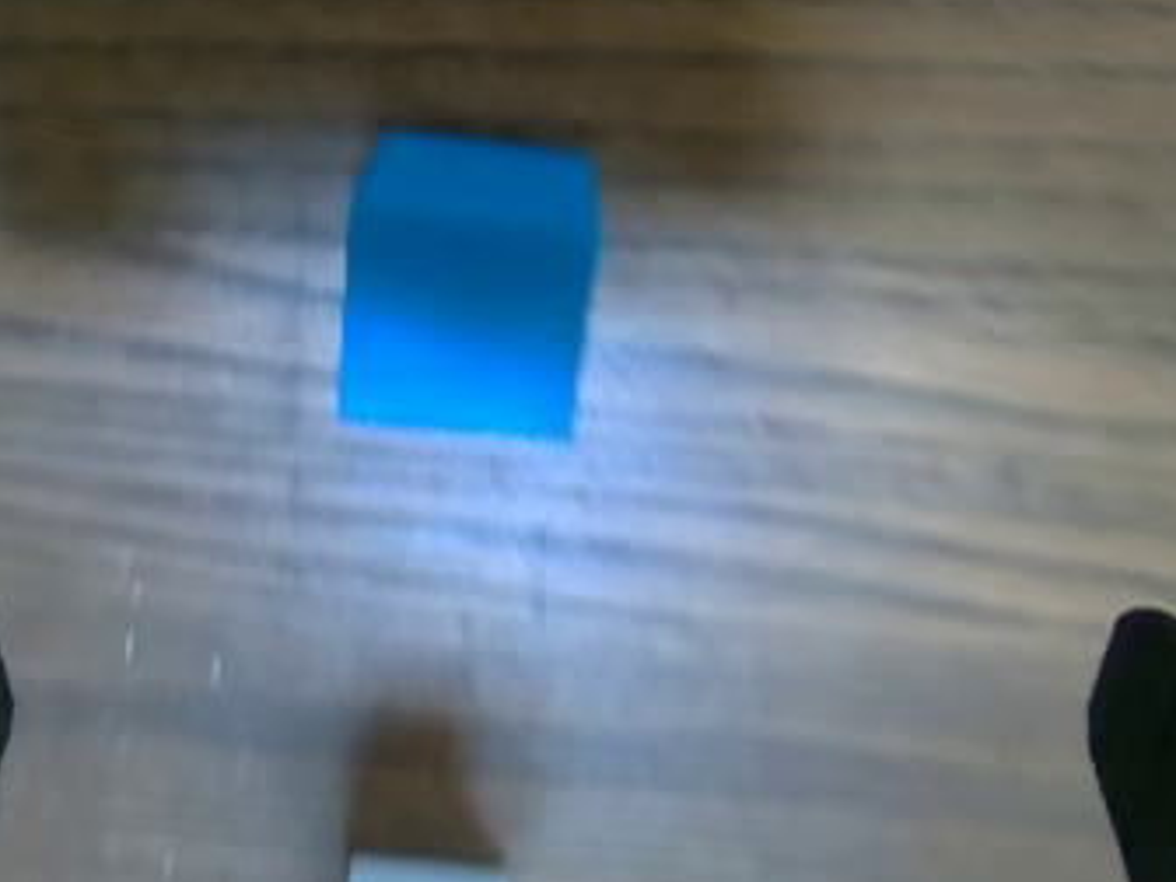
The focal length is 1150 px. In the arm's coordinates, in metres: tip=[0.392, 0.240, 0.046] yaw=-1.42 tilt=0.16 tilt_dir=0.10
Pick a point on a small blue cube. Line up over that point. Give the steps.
Small blue cube: pixel (467, 285)
Spot straight below the gripper: (545, 388)
Offset right in the image ≈ -0.009 m
Offset up in the image ≈ 0.024 m
Image right, in the arm's axes = (cos(yaw), sin(yaw)) = (cos(-1.42), sin(-1.42)) = (0.150, -0.989)
Image up, in the arm's axes = (-sin(yaw), cos(yaw)) = (0.989, 0.150)
Move = offset right × image right + offset up × image up = -0.009 × (0.150, -0.989) + 0.024 × (0.989, 0.150) = (0.022, 0.013) m
Goal = tip + move = (0.392, 0.240) + (0.022, 0.013) = (0.414, 0.253) m
Distance to move = √(0.022² + 0.013²) = 0.026 m
Lined up already (within 0.02 m)? 0.026 ≥ 0.02, so no
